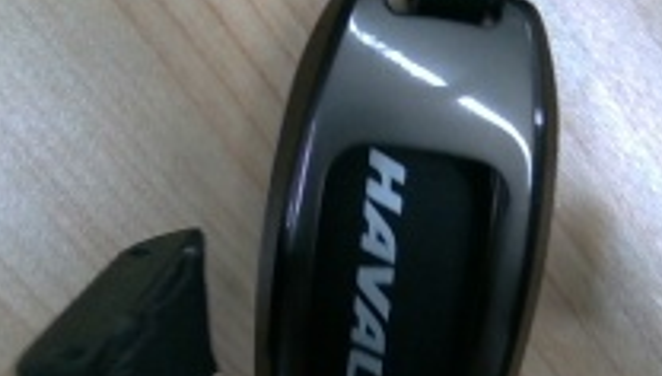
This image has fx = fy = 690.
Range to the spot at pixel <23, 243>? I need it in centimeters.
12.2 centimeters
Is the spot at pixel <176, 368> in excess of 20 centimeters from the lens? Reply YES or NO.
NO
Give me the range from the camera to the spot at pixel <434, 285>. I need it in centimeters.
9.9 centimeters
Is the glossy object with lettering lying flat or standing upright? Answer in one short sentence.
It is lying flat.
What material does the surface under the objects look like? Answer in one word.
Wood
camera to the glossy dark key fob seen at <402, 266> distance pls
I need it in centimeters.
9.9 centimeters
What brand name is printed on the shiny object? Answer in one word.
HAVAL
